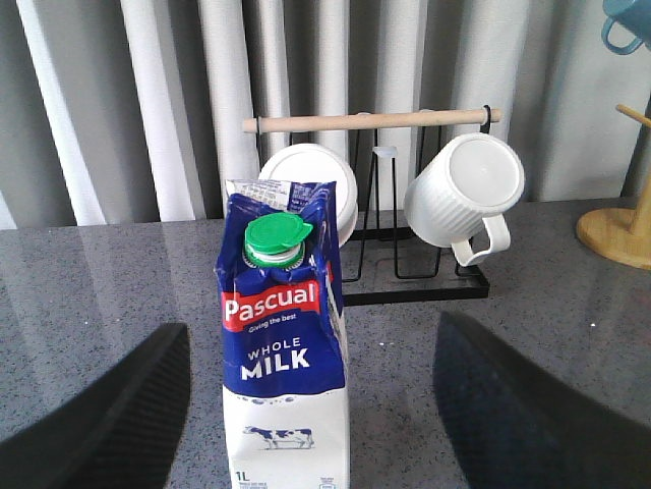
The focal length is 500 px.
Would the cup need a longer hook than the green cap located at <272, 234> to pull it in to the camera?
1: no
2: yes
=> 2
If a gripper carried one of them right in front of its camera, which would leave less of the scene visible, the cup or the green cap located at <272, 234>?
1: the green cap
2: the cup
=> 2
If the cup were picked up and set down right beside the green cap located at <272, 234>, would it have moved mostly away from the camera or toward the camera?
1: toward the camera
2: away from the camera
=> 1
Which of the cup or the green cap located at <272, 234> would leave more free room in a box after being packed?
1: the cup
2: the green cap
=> 2
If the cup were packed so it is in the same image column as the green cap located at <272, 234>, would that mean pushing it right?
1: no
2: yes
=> 1
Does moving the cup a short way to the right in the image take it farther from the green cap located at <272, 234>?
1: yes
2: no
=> 1
